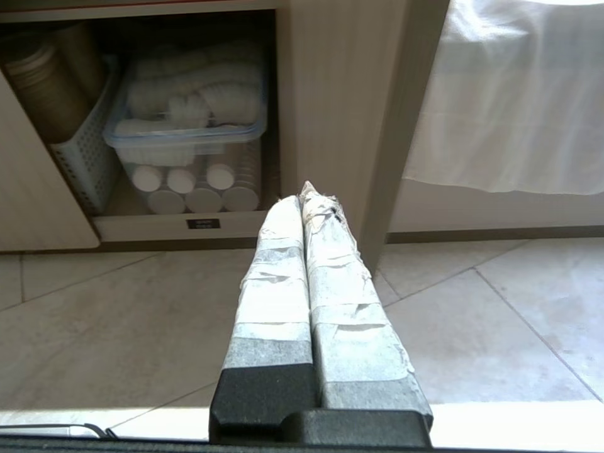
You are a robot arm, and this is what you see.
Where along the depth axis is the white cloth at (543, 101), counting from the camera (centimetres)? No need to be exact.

64 cm

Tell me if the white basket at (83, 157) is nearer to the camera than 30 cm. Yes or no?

no

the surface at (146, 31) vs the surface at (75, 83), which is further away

the surface at (146, 31)

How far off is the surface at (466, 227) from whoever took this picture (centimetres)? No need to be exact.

92 cm

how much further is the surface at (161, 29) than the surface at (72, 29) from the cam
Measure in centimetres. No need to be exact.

21 cm

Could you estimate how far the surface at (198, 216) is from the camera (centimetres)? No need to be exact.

83 cm

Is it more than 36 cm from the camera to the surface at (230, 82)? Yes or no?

yes

